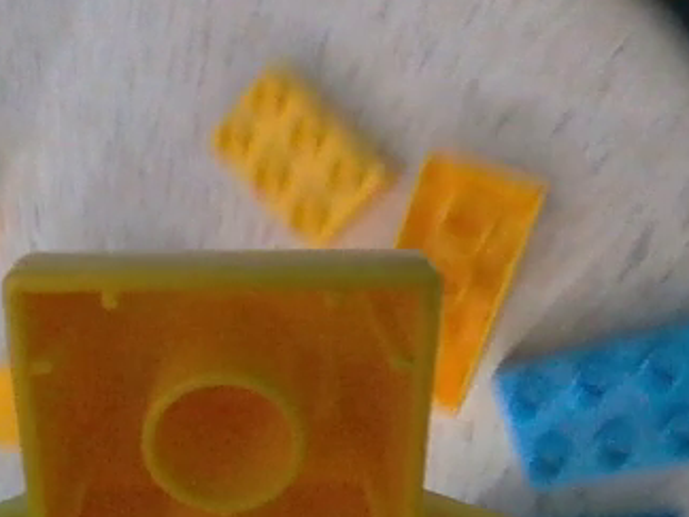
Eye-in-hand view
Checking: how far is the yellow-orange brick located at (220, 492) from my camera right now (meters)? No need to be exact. about 0.07m
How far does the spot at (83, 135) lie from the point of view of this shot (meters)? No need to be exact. about 0.28m
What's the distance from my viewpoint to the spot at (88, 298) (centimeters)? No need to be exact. about 7cm
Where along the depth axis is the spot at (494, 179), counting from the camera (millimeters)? about 218mm
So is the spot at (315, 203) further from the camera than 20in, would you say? no
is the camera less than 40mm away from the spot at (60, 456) no
